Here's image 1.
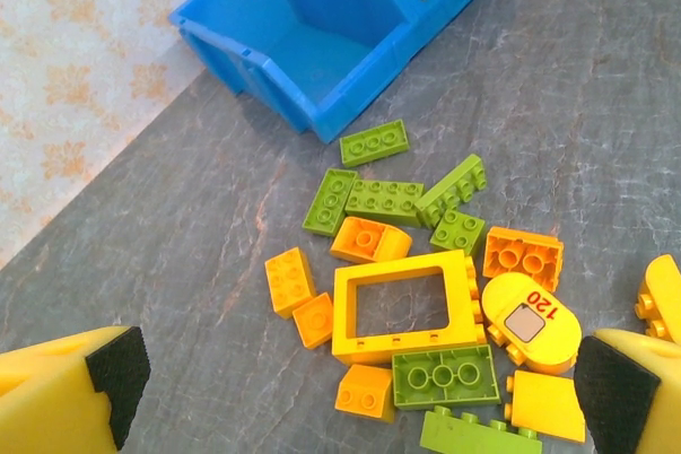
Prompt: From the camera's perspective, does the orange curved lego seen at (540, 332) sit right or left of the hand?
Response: Right.

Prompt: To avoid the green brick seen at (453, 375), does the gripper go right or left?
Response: Left.

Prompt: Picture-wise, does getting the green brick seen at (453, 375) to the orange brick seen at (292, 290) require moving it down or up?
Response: Up.

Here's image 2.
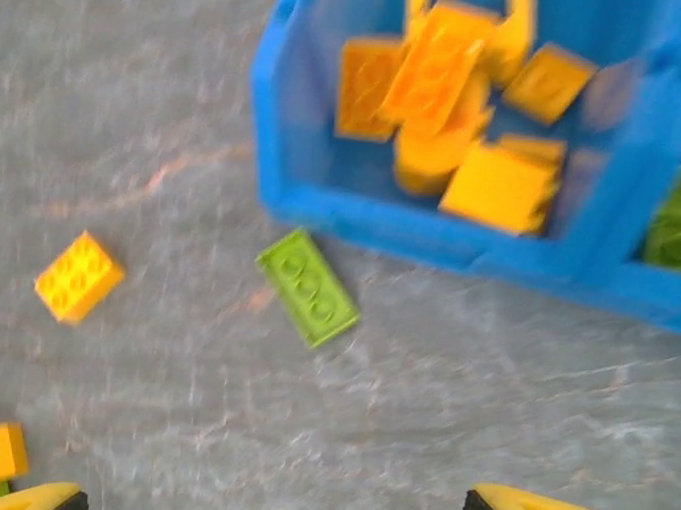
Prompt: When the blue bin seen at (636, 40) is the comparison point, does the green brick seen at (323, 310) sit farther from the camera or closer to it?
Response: Farther.

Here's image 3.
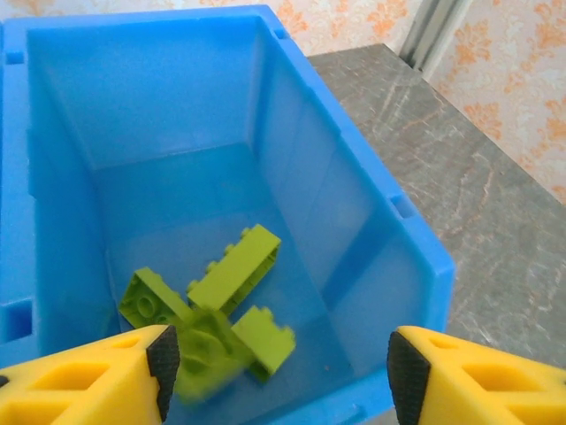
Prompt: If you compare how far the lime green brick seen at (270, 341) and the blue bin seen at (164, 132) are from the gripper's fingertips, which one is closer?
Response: The lime green brick.

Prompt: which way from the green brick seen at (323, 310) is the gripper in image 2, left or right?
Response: Left.

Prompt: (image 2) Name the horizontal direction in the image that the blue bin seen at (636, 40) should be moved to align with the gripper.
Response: Left.

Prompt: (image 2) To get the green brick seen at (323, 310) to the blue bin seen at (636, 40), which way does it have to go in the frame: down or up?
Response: Up.

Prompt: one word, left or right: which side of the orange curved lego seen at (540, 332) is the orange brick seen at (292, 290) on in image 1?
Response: Left.

